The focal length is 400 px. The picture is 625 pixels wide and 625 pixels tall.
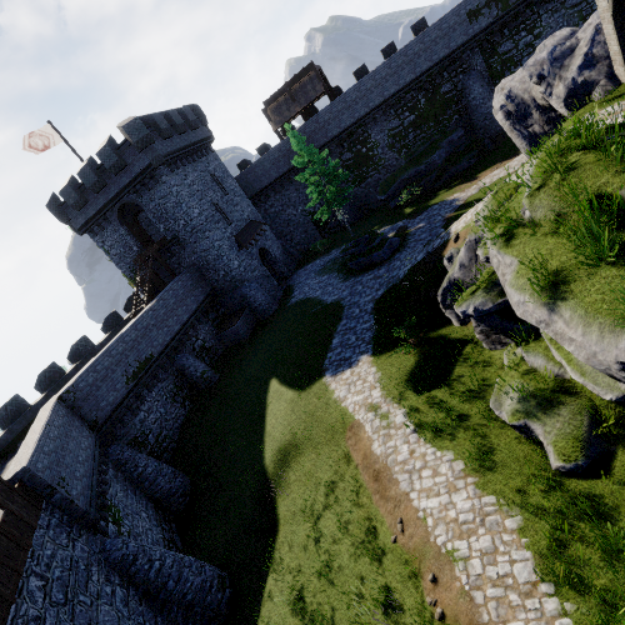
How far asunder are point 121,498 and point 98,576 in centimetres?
652

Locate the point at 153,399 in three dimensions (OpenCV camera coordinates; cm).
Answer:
(-1006, 549, 2452)

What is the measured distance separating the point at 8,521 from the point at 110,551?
384 cm

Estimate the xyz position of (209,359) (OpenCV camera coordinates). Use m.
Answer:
(-8.02, 3.66, 30.48)

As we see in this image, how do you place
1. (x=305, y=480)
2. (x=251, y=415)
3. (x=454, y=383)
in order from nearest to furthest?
(x=454, y=383)
(x=305, y=480)
(x=251, y=415)

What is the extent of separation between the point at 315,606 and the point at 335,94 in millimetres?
42253

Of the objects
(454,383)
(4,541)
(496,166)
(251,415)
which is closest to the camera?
(4,541)

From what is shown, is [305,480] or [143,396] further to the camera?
[143,396]

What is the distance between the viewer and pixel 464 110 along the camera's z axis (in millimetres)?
37161

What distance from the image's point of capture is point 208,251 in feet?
107

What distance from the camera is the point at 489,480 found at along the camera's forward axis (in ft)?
33.5

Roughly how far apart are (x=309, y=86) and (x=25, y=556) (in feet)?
133

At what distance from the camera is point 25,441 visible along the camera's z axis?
585 inches

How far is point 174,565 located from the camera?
13.7m

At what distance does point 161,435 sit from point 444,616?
1958 cm

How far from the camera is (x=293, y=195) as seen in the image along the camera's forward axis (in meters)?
43.5

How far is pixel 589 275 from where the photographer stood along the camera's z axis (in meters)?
7.63

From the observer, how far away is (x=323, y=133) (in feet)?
130

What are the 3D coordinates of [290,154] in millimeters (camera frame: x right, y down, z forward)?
(-2273, -15672, 40941)

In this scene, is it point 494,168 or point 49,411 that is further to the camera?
point 494,168

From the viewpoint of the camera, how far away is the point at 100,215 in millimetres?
32060

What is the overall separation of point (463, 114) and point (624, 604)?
38.7 m

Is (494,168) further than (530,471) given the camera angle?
Yes
